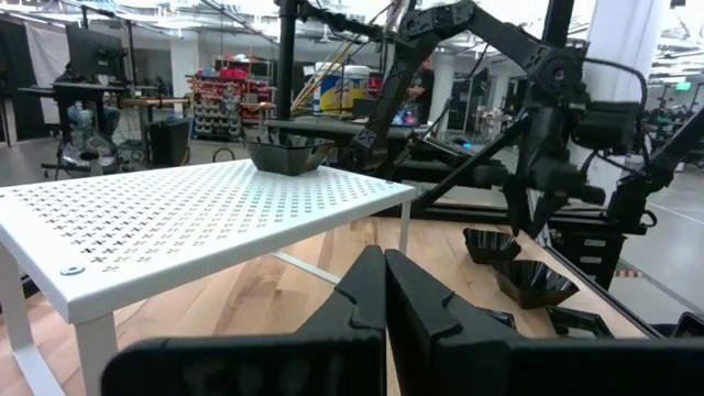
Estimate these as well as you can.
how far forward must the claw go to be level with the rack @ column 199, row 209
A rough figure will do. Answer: 16 centimeters
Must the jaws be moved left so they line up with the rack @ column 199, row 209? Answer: yep
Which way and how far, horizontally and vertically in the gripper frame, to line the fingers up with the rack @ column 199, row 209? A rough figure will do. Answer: left: 13 centimeters / down: 5 centimeters
